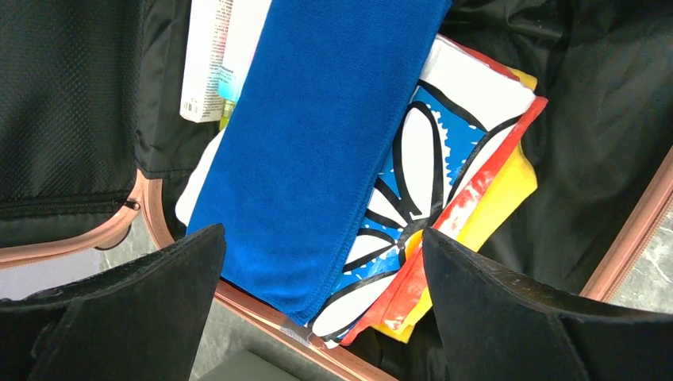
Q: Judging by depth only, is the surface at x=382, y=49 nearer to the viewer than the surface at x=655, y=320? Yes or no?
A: no
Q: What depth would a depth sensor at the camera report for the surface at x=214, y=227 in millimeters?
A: around 140 mm
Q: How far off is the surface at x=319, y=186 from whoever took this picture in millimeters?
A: around 280 mm
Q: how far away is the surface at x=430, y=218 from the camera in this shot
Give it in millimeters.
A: around 249 mm
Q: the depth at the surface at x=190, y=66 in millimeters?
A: around 326 mm
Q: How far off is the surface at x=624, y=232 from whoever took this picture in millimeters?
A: around 218 mm
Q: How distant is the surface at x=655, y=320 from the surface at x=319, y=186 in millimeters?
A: around 246 mm
